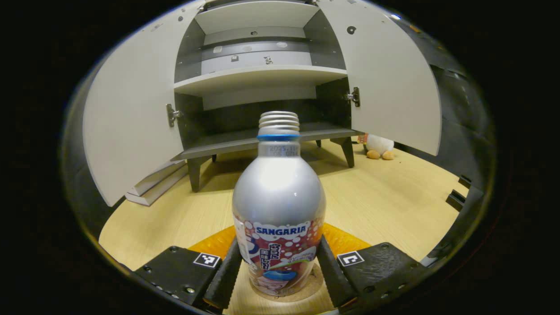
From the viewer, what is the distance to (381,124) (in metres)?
0.233

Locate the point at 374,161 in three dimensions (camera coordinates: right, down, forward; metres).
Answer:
(0.303, 0.015, 0.387)

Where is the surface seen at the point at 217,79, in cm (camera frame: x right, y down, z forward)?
(-14.7, -20.8, 26.8)

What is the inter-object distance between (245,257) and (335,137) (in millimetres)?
315

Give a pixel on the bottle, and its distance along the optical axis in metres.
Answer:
(279, 215), 0.073 metres

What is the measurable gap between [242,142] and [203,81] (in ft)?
0.629

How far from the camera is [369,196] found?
0.248 meters

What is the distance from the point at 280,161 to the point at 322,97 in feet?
1.596

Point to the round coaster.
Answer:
[313, 282]

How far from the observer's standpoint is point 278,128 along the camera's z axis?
0.093 metres

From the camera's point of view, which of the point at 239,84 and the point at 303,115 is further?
the point at 303,115

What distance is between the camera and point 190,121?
33.9 cm

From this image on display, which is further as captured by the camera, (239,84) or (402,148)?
(402,148)

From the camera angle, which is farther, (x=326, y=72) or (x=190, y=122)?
(x=190, y=122)

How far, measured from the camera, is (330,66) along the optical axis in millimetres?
374

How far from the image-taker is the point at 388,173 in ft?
1.034

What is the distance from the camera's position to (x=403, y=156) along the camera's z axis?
1.294ft

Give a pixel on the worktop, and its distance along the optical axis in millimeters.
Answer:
(388, 197), 228 millimeters

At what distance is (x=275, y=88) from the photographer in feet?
1.604

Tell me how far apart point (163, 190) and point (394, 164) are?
73.5 cm

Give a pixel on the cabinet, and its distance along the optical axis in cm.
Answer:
(258, 76), 30.7 cm
